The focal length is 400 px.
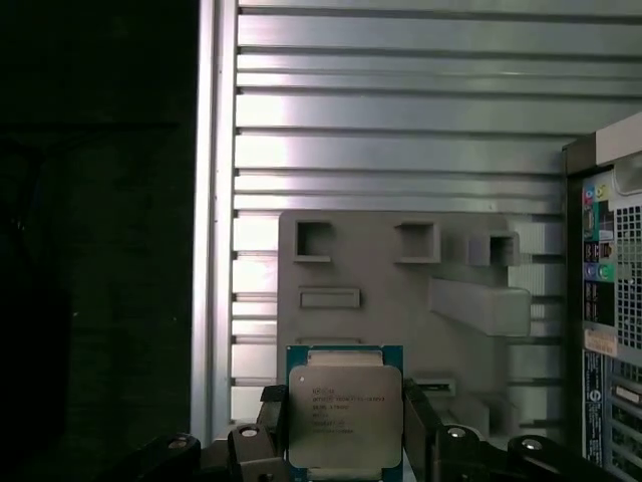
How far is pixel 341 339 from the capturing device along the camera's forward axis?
36.7 centimetres

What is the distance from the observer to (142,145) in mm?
1204

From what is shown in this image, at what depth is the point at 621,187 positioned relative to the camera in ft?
1.058

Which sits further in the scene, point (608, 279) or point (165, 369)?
point (165, 369)

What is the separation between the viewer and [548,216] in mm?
386

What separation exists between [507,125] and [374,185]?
144mm

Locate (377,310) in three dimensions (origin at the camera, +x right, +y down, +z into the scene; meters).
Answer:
(0.055, 0.061, 0.374)

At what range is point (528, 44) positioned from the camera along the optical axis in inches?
15.37

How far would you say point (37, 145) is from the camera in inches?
46.61

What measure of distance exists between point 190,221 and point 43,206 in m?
0.448

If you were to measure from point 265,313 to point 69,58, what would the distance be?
1.259 meters

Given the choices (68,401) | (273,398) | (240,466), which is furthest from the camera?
(68,401)

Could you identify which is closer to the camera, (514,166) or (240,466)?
(240,466)

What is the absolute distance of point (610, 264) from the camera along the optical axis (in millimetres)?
333

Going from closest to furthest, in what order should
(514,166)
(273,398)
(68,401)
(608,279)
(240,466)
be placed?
1. (240,466)
2. (273,398)
3. (608,279)
4. (514,166)
5. (68,401)

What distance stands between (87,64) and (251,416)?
1.267 metres

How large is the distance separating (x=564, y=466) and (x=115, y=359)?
1310mm

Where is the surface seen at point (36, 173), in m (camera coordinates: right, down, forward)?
(-0.797, -0.203, 1.111)

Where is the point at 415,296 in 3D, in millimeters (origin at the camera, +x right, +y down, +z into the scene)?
(91, 49, 375)

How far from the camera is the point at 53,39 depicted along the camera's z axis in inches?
47.39

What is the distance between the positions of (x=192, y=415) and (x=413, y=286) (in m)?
0.237

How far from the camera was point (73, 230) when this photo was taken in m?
1.196

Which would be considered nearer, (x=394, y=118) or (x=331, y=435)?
(x=331, y=435)
